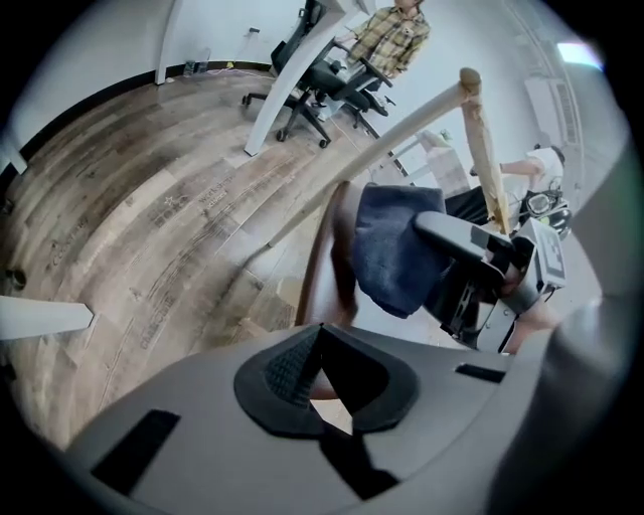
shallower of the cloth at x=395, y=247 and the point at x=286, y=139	the cloth at x=395, y=247
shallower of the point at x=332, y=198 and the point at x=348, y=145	the point at x=332, y=198
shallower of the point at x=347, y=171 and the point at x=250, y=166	the point at x=347, y=171
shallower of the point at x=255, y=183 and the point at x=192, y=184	the point at x=192, y=184
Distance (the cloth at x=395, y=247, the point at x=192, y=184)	26.4 inches
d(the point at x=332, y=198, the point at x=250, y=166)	23.5 inches
